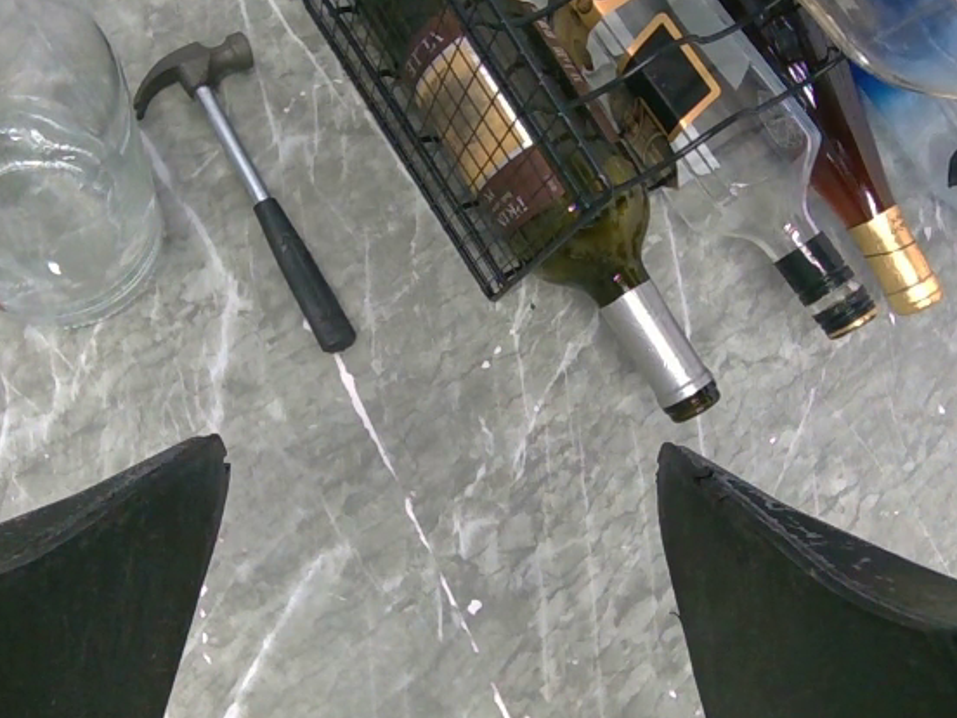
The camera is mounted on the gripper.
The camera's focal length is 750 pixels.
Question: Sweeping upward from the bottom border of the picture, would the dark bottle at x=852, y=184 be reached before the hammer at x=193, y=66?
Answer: yes

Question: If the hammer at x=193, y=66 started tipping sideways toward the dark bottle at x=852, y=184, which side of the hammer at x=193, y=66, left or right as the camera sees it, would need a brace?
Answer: right

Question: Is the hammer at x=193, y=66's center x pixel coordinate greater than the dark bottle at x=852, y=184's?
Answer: no

